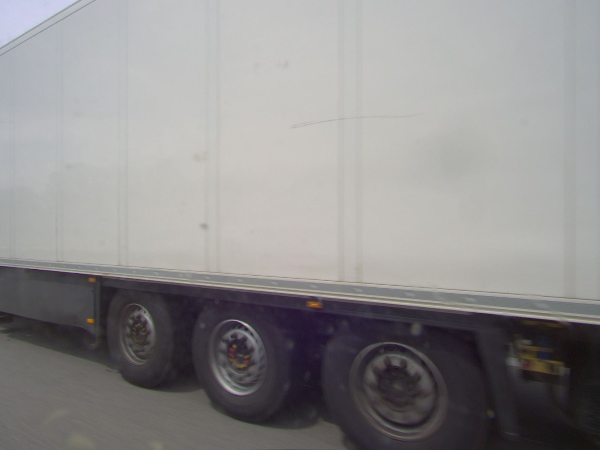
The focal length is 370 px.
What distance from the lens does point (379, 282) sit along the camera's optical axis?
2.27 m

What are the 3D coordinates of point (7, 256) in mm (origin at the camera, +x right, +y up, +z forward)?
(-3977, -409, 4887)

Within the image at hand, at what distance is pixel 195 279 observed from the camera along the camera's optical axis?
10.1 ft

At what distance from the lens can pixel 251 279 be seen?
2837 millimetres

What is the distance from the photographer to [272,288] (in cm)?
270

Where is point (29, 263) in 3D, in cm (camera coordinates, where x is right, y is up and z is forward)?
(-351, -48, 467)

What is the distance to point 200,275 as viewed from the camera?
3067 millimetres

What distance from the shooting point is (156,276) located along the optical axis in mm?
3321

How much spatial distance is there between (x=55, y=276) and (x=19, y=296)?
2.42 m

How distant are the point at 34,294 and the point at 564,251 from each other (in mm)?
5502

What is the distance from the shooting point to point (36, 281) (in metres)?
4.76

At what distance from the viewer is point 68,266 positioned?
13.8ft

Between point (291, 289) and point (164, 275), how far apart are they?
1.35 metres

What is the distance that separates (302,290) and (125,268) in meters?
2.05

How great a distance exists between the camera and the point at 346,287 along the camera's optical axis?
234cm

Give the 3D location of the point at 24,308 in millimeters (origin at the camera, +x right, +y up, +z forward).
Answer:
(-3930, -1141, 5124)
